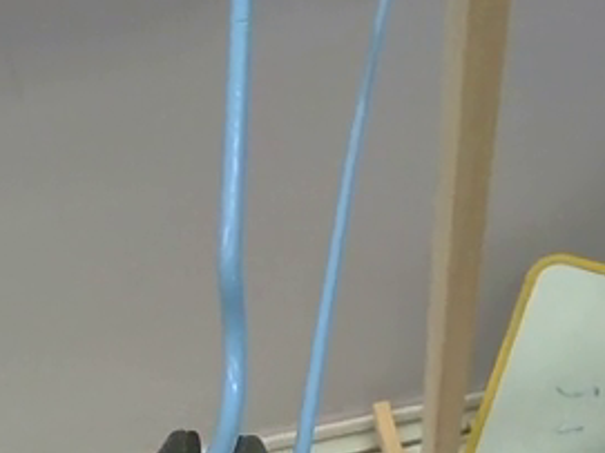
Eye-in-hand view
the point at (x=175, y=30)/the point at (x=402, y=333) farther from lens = The point at (x=402, y=333).
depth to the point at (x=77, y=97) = 43.6 centimeters.
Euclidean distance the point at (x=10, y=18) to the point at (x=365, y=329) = 30.9 centimeters.
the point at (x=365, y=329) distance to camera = 59.9 centimeters.
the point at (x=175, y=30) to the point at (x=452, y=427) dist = 22.7 centimeters.
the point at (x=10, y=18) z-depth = 40.3 centimeters.
